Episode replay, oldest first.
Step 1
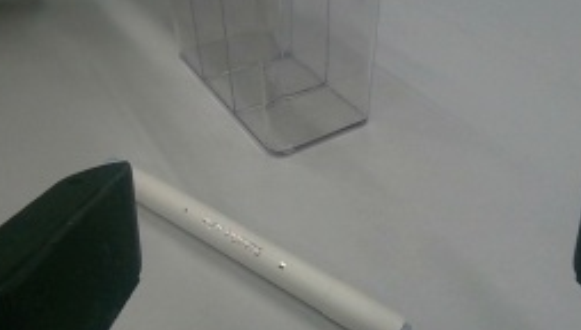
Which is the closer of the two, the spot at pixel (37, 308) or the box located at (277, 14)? the spot at pixel (37, 308)
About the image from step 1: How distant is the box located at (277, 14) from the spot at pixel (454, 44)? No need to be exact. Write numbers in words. eighteen centimetres
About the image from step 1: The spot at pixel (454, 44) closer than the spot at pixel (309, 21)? no
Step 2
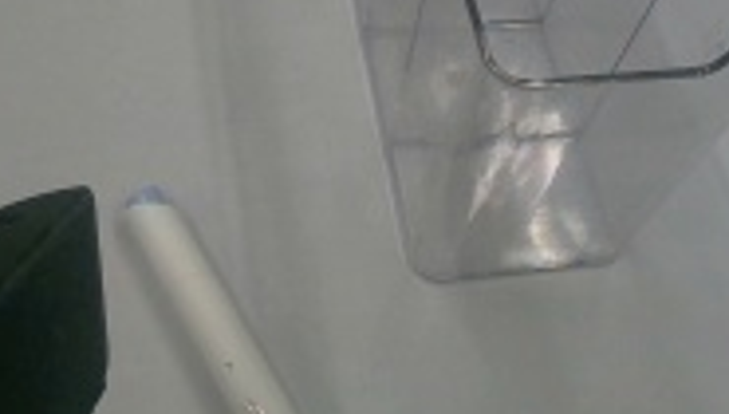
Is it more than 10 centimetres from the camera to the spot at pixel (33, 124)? yes
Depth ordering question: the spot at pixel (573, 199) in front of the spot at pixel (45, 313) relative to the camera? no
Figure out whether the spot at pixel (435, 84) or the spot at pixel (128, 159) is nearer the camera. the spot at pixel (435, 84)
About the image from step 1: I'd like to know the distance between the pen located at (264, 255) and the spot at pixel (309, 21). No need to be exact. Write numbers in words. ten centimetres
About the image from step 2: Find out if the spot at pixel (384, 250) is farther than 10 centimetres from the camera yes
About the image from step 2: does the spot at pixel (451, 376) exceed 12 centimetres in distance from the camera yes
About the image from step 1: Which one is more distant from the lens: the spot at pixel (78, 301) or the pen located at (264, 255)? the pen located at (264, 255)
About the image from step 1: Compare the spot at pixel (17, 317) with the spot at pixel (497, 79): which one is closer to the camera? the spot at pixel (17, 317)
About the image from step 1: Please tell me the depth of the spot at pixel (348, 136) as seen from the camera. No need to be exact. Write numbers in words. twenty-five centimetres
